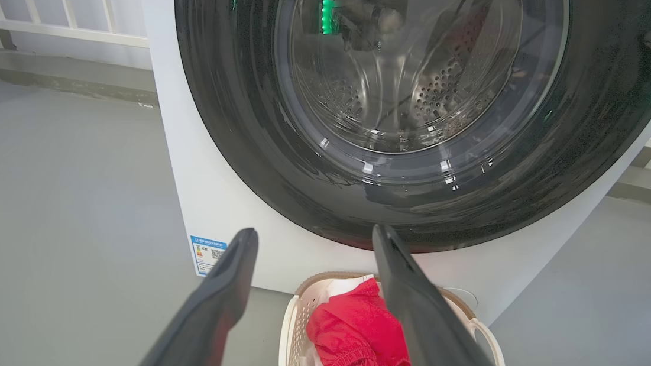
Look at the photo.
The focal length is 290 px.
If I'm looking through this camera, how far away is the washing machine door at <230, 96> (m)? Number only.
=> 0.313
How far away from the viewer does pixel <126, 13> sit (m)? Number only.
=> 0.998
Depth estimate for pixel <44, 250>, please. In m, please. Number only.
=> 0.562
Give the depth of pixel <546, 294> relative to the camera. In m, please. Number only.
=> 0.650
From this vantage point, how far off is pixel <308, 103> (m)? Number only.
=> 0.350
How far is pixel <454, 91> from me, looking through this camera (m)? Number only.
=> 0.329
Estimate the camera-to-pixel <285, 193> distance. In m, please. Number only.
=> 0.364
